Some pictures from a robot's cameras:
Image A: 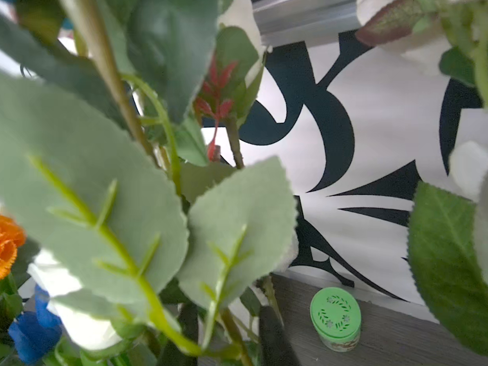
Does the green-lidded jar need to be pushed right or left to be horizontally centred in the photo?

left

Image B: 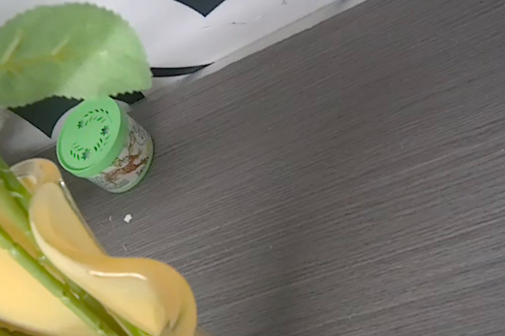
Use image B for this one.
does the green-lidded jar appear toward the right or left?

left

